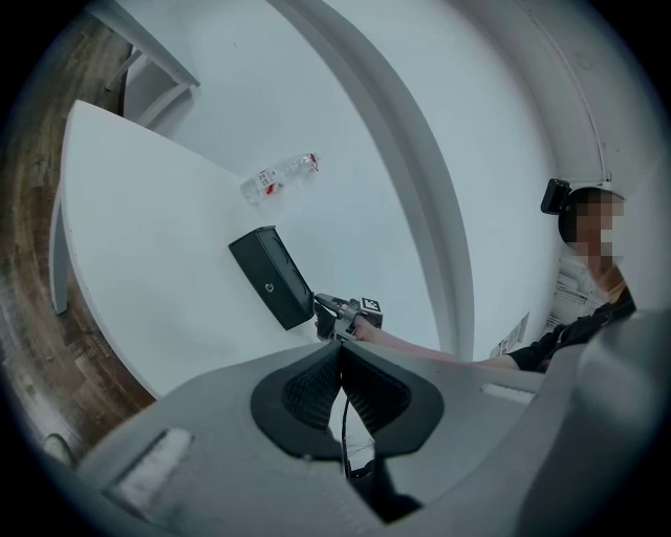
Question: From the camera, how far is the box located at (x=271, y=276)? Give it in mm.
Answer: 324 mm

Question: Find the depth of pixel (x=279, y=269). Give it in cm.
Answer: 33.5 cm

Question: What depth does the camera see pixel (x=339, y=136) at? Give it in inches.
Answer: 20.8 in

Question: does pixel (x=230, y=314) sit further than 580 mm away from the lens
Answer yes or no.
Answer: no

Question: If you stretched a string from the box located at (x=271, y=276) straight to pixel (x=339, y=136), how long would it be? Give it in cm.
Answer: 59.9 cm

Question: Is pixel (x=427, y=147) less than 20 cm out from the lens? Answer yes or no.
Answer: no

